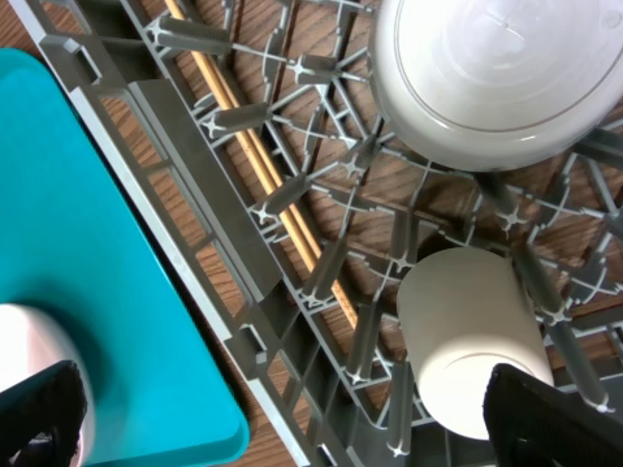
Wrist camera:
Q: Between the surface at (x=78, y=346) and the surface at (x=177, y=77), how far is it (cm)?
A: The real-world distance between the surface at (x=177, y=77) and the surface at (x=78, y=346) is approximately 29.7 centimetres.
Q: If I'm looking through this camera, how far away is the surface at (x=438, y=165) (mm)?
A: From where the picture was taken, the surface at (x=438, y=165) is about 269 millimetres away.
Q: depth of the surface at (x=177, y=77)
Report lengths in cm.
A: Seen from the camera, the surface at (x=177, y=77) lies at a depth of 28.8 centimetres.
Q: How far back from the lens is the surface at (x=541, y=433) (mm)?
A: The estimated depth of the surface at (x=541, y=433) from the camera is 79 millimetres.
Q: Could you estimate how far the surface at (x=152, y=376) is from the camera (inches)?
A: From the viewpoint of this photo, the surface at (x=152, y=376) is 15.9 inches away.
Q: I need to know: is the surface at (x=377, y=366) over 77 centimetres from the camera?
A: no
